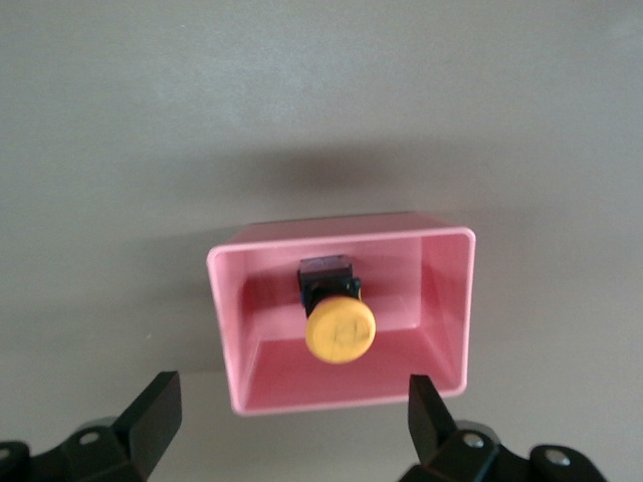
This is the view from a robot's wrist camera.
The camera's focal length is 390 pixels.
Prompt: Tell me which of the yellow button @ (340, 327) and point (584, 216) is more distant from the lens.
Response: Point (584, 216) is the more distant one.

Prompt: Point (436, 263) or point (540, 411), which one's closer?
Response: Point (436, 263) is the nearer one.

Prompt: Please report the distance between the lens and point (23, 276).
Response: Somewhere near 0.27 m.

